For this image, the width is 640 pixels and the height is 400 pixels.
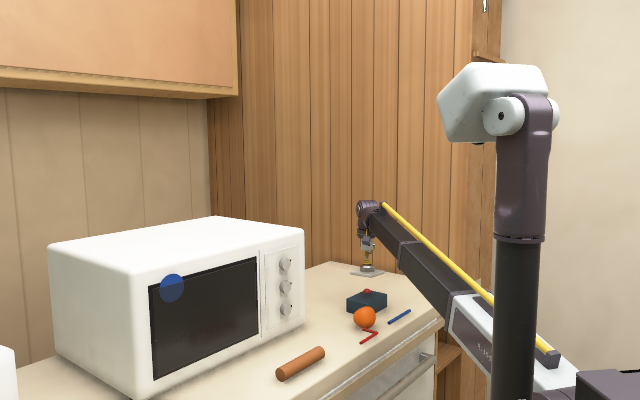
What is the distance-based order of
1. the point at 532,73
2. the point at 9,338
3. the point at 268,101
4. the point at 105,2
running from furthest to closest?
the point at 268,101 > the point at 9,338 > the point at 105,2 > the point at 532,73

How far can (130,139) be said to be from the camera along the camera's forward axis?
96.49 inches

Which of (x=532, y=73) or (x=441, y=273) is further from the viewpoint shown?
(x=441, y=273)

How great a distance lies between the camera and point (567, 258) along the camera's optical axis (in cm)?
205.0

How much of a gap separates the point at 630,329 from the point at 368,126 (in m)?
1.352

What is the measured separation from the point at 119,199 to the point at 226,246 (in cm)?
138.8

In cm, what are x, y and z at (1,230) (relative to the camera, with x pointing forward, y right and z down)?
(202.7, -134.5, 12.9)

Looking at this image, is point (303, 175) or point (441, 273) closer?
point (441, 273)

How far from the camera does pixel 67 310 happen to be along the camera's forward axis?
127.8cm

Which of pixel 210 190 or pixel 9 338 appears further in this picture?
pixel 210 190

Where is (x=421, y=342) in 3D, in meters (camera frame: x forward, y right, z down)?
(1.636, 0.346, 0.486)

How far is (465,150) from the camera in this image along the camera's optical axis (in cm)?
186.6

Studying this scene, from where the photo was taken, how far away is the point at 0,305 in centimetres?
204.6

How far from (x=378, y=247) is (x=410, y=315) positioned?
56.5cm

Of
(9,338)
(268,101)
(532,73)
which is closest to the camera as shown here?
(532,73)

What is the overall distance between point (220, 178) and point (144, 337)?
176.7cm

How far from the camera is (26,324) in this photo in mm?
2132

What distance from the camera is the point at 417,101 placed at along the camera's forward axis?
77.53 inches

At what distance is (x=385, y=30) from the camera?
2.025m

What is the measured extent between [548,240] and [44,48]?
7.118 feet

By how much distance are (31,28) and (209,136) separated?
1173 millimetres

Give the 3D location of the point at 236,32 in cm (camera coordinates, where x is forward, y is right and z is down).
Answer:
(258.1, -44.9, -90.0)

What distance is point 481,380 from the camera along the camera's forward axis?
2193 mm
